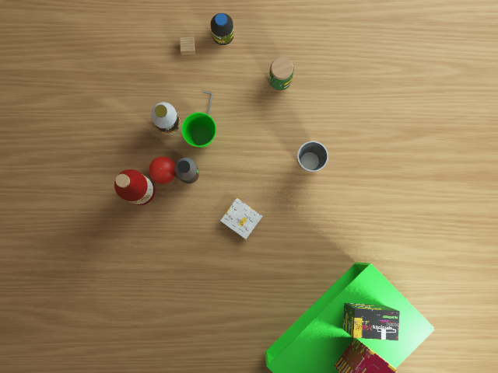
Roughly how far is the cup at (313, 156) from the surface at (385, 362) in the actual scene? Roughly is fine.
The distance separating the cup at (313, 156) and the surface at (385, 362) is roughly 0.7 m.

Depth to the surface at (268, 160), please. Roughly is fine.
The camera sees the surface at (268, 160) at a depth of 2.1 m.

For this image, determine the depth of the bottle at (187, 170). Roughly is fine.
The z-distance from the camera to the bottle at (187, 170) is 1.9 m.

